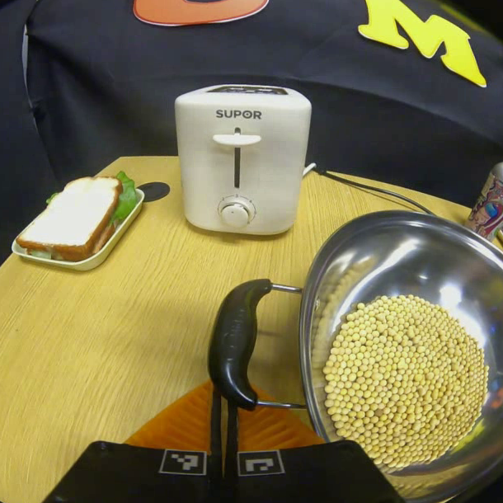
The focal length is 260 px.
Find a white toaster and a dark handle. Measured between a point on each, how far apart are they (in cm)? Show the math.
White toaster: pixel (242, 123), depth ≈ 16.9 cm
Dark handle: pixel (235, 329), depth ≈ 11.5 cm
Gap across the image ≈ 15.5 cm
Depth gap = 16.9 − 11.5 = 5.4 cm
Straight-line distance = √(gap across the image² + depth gap²) = √(15.5² + 5.4²) = 16.4 cm
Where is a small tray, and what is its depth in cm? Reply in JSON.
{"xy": [85, 265], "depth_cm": 21.4}
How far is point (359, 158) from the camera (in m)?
0.443
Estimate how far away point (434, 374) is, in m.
0.144
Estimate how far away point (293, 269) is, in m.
0.231
